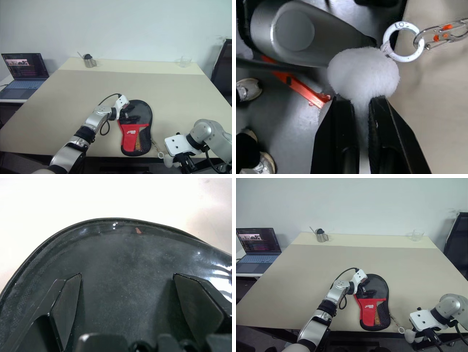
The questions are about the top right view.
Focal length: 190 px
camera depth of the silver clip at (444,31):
12.2 cm
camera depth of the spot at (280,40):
22.7 cm
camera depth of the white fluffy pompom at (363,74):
8.3 cm
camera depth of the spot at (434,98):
13.5 cm
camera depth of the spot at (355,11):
77.4 cm
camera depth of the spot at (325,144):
6.7 cm
